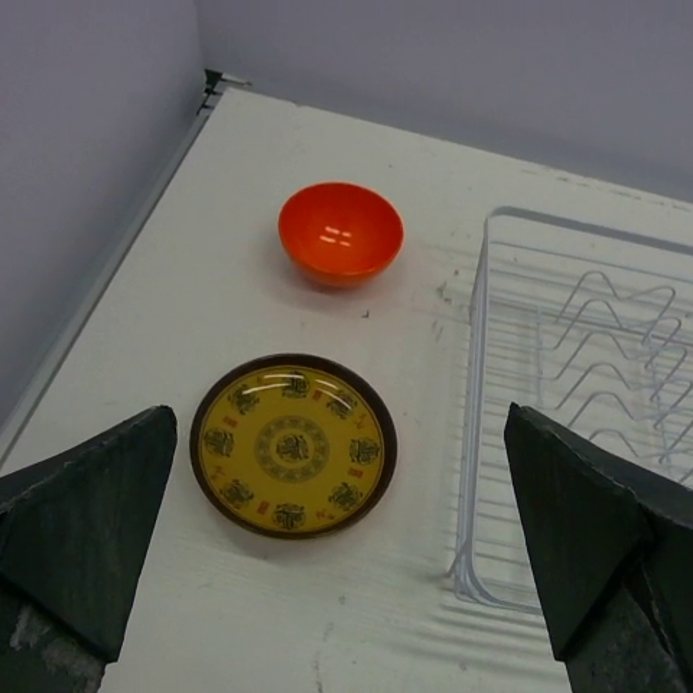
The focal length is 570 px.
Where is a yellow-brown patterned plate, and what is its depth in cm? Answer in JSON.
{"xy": [292, 433], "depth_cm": 43.1}
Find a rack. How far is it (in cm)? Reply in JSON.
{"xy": [673, 352], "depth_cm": 54.9}
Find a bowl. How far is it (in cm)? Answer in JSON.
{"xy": [340, 231], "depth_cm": 54.0}
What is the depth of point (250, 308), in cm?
51.2
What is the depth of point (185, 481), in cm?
42.1
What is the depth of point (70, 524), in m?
0.098
